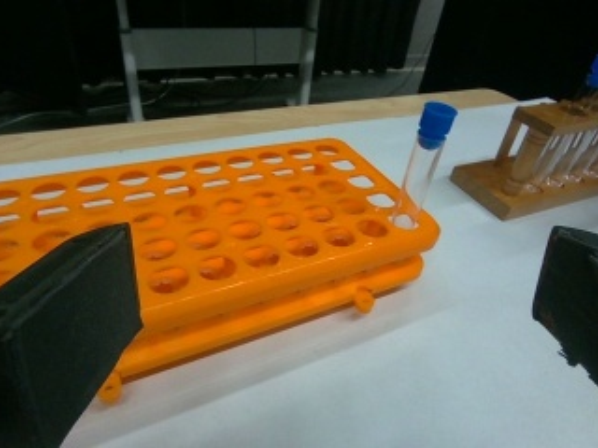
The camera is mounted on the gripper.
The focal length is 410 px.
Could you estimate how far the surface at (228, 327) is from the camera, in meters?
~0.197 m
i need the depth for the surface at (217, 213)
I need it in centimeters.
~22.4 cm
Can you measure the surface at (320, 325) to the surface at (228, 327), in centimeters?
~5.8 cm
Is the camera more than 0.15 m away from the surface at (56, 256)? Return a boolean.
false
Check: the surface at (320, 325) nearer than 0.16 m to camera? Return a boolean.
false
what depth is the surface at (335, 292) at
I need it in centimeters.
~22.3 cm
